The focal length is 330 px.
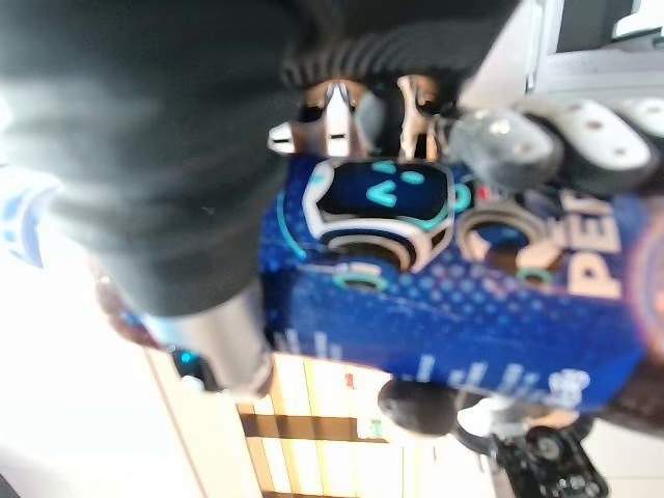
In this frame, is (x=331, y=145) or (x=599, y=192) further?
(x=331, y=145)

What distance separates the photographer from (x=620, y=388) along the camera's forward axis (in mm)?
75

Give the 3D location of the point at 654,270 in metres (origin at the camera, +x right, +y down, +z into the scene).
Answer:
(0.073, 0.001, 0.070)

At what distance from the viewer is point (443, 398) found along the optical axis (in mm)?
94

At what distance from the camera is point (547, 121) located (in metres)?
0.085

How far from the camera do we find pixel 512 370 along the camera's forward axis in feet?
0.323

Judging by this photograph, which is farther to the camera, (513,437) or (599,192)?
(513,437)

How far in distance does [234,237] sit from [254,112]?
0.086ft

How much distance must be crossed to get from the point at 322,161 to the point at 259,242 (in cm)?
4.8

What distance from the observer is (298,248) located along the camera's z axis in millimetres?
107

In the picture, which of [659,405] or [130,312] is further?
[130,312]

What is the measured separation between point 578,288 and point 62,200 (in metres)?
0.110

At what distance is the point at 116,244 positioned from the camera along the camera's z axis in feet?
0.223

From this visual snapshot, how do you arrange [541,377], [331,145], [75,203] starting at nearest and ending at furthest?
[75,203], [541,377], [331,145]

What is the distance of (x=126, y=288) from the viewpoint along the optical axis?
3.02 inches

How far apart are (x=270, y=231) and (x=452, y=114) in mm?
74

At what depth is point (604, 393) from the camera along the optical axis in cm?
7.7

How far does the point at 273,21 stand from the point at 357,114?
0.080 meters

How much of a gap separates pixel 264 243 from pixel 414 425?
7.2 centimetres

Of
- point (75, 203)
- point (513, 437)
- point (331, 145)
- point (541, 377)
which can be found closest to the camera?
point (75, 203)

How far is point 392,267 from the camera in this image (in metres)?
0.100

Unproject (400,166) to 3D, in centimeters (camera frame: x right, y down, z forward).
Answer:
(2.8, -3.3, 10.9)

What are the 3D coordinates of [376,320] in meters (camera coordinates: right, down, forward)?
(0.018, 0.017, 0.100)
